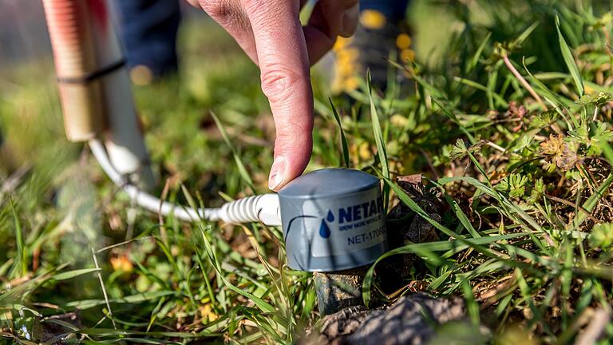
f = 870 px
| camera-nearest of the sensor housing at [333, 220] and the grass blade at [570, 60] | the sensor housing |
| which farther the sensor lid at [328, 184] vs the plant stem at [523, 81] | the plant stem |
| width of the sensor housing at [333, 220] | 0.046 m |
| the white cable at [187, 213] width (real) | 0.006 m |
